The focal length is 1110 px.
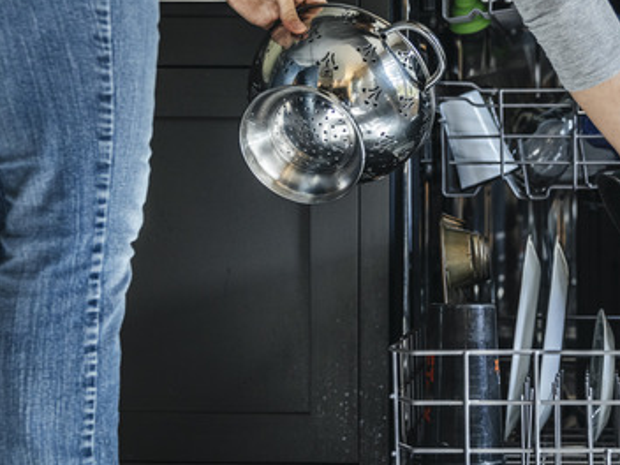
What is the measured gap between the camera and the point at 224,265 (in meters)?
1.55

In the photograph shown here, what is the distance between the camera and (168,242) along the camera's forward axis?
5.12 ft

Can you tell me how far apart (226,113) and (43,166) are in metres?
0.72

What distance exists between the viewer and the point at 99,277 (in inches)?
34.2

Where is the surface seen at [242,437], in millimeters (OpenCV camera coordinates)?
(-92, 283, 1546)

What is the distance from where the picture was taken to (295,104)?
1.24m

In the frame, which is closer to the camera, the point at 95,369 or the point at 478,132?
the point at 95,369

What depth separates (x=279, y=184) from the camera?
1.25m

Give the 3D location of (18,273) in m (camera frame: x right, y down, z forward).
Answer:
(-0.21, 0.03, 0.85)

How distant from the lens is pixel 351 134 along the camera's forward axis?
3.99ft

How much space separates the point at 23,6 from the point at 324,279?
2.52ft

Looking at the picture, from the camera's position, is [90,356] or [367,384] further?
[367,384]

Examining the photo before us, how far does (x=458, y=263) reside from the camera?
1.45 m

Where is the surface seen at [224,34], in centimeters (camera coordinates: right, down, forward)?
(-11, -27, 154)

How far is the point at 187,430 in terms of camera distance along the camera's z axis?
156 centimetres

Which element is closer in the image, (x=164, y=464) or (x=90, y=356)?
(x=90, y=356)

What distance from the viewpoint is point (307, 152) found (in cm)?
125

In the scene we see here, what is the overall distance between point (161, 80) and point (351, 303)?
400 mm

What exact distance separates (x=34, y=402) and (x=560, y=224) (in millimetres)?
1143

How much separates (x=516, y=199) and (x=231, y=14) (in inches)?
22.6

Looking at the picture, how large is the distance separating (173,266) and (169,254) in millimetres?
18
